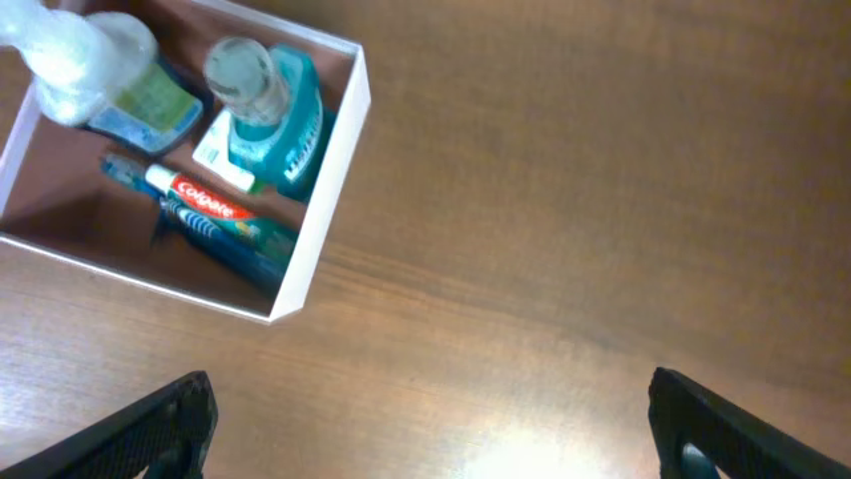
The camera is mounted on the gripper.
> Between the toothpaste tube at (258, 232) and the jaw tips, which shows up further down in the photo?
the jaw tips
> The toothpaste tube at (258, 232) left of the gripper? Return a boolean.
true
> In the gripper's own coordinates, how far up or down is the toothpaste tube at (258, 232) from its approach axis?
down 0.075 m
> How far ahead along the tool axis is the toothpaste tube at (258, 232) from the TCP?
around 0.258 m
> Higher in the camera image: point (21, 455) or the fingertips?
the fingertips
